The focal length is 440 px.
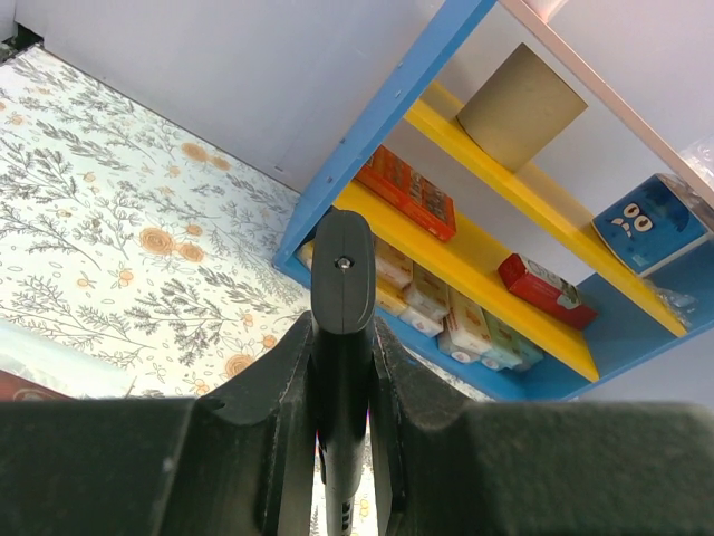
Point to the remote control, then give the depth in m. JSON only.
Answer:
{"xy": [343, 268], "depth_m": 0.096}

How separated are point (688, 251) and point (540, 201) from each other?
10.68 inches

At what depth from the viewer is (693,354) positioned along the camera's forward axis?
0.806 meters

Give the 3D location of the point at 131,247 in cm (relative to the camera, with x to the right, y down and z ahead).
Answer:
(-23.8, -2.7, 47.6)

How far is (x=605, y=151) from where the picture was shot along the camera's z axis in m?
0.720

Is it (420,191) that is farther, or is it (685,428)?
(420,191)

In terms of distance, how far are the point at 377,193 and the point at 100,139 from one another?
0.360 m

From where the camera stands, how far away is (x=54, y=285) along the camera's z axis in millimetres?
400

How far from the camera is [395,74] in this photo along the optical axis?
0.539 metres

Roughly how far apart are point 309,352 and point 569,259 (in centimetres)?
92.9

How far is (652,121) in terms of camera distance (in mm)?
663

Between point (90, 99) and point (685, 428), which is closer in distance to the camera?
point (685, 428)

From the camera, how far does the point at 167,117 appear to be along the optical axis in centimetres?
67.7

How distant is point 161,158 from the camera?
1.952 feet

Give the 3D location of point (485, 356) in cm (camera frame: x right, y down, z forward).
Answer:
(22.2, 13.6, 70.4)

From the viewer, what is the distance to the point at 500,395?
709mm

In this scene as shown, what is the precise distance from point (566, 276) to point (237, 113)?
735 mm
